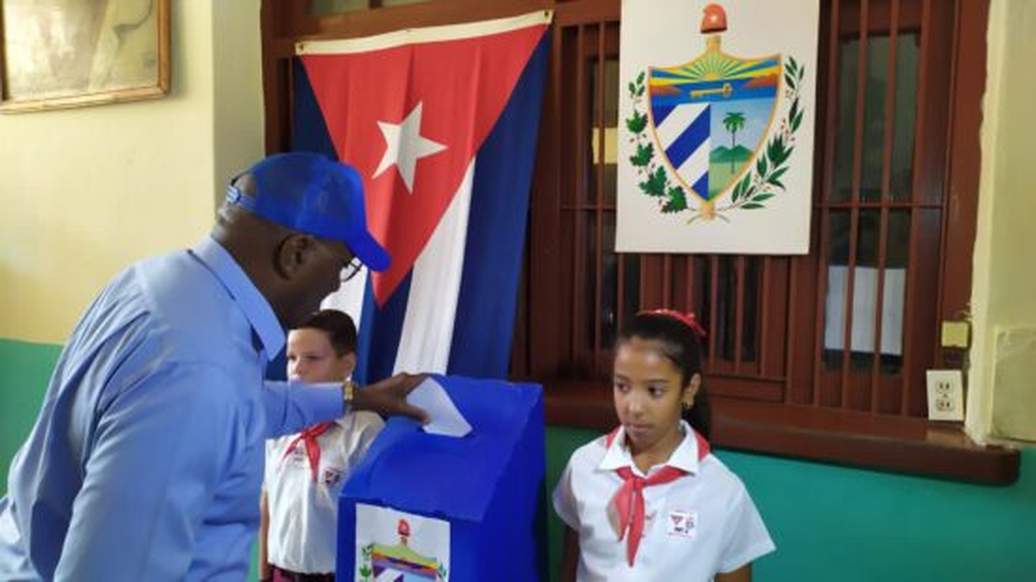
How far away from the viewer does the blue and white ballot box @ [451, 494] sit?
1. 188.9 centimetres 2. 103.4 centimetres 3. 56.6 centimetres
1
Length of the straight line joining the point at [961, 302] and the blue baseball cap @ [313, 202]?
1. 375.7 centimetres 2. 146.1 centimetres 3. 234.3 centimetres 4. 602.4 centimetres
2
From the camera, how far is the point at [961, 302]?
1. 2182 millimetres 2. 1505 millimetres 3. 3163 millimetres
1
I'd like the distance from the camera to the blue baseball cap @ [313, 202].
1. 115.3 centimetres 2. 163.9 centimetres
2
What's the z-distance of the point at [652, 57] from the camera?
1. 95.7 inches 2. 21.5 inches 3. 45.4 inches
1
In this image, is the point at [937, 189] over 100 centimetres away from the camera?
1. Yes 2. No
1
